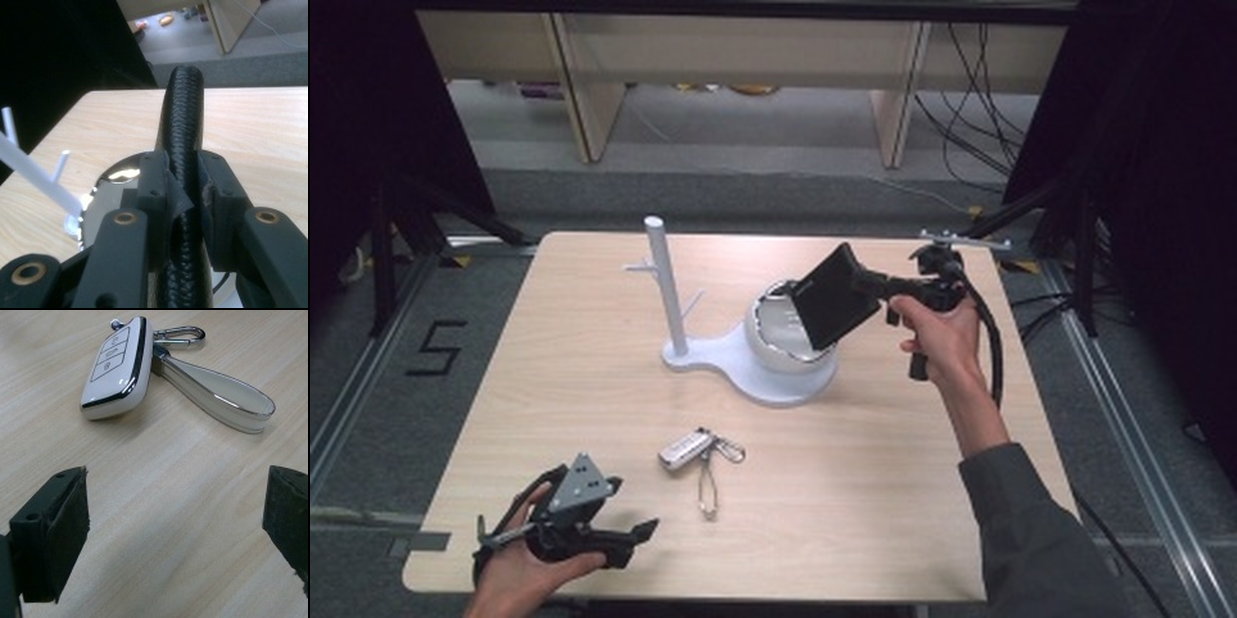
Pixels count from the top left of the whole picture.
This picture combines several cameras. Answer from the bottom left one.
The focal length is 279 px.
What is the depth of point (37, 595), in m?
0.068
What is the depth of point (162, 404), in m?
0.174
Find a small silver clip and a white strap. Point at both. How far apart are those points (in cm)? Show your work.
Small silver clip: at (179, 333), depth ~ 20.7 cm
White strap: at (220, 392), depth ~ 15.9 cm
Offset across the image ~ 6.0 cm
Depth offset = 20.7 - 15.9 = 4.8 cm
Straight-line distance = sqrt(offset across the image**2 + depth offset**2) = sqrt(6.0**2 + 4.8**2) = 7.7 cm
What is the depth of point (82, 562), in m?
0.125
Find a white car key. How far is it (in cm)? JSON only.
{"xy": [116, 368], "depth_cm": 15.4}
